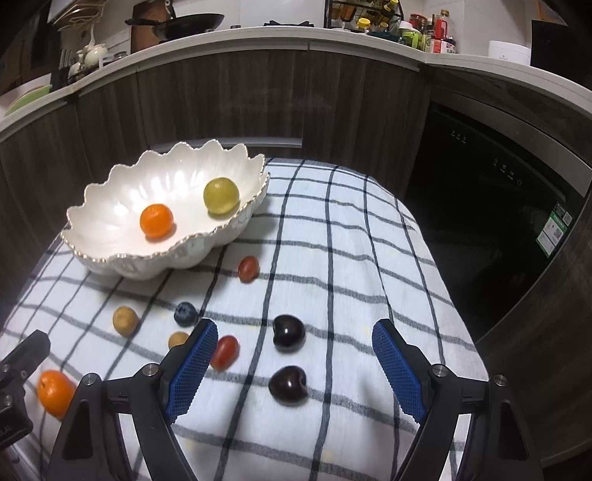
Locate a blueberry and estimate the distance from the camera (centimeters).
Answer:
(186,312), 18.3 centimeters

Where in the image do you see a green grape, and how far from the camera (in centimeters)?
(221,195), 27.7 centimeters

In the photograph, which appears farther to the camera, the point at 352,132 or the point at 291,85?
the point at 352,132

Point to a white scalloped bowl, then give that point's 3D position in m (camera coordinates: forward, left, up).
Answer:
[99,236], at (0.239, 0.266, 0.011)

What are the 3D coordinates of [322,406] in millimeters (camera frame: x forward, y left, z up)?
(137, -19, -117)

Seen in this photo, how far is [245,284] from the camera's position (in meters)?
0.23

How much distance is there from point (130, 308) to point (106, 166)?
0.97m

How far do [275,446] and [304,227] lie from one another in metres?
0.24

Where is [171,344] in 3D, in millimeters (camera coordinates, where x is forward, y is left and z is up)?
(154, 98, -79)

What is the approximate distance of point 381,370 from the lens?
15.5cm

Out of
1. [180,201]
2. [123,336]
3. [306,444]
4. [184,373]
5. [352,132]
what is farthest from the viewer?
[352,132]

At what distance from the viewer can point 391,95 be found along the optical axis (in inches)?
24.18

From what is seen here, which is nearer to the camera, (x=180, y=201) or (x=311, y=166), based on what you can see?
(x=180, y=201)

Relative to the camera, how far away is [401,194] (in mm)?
836

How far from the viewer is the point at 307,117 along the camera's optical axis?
0.69 metres

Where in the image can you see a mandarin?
[55, 392]

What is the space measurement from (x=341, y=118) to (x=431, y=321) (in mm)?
685

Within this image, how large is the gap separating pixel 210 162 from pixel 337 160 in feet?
1.76

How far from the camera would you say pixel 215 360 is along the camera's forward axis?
0.507 ft

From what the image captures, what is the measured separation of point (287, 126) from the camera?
0.71 meters

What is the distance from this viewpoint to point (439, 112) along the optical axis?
529mm
